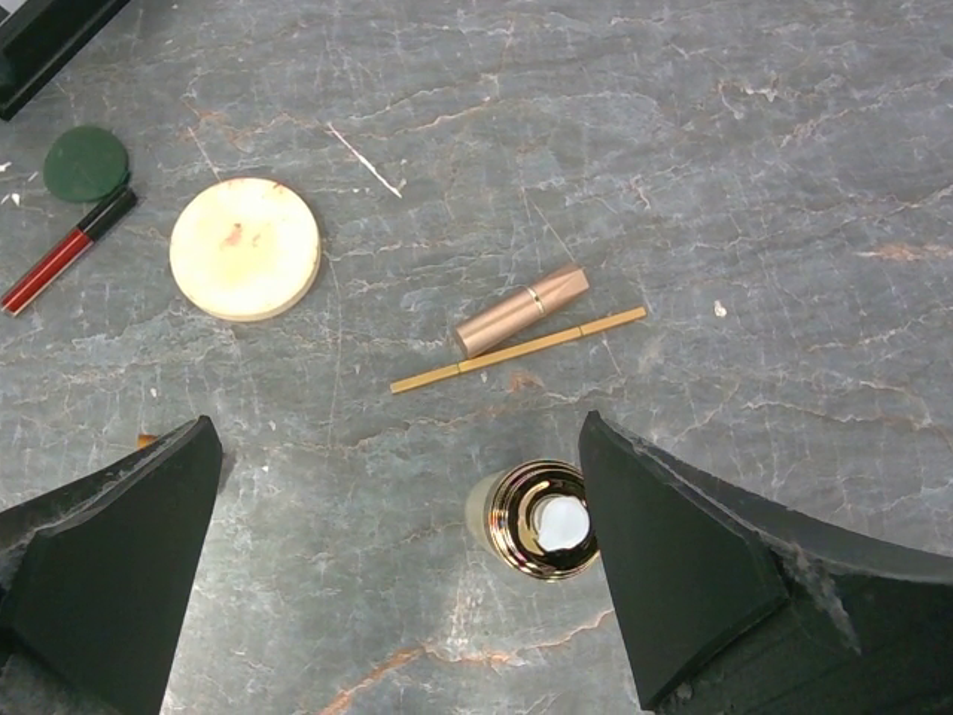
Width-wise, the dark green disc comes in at 5.3 centimetres.
